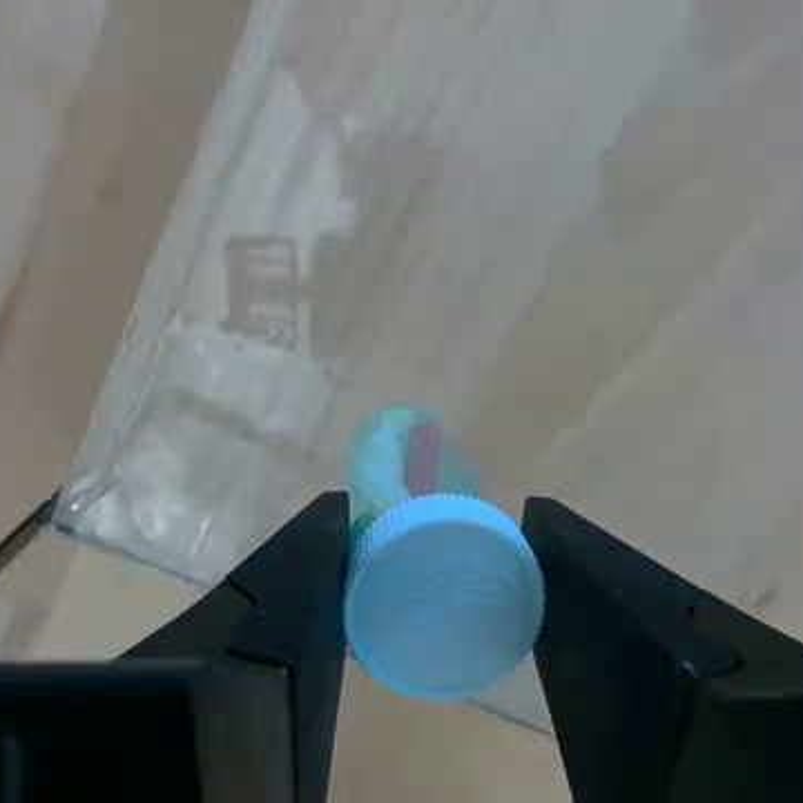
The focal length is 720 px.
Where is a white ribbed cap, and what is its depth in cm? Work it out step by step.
Pixel: (436, 589)
Edge pixels: (443, 496), (443, 699)
Apparent span = 699 - 496 = 203 px
Actual span: about 2.7 cm
Distance from the camera = focal length * actual span / apparent span = 720 * 2.7 / 203 = 9.6 cm
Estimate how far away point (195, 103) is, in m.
0.22
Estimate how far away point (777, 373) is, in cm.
19.8
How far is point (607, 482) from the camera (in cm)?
20.8
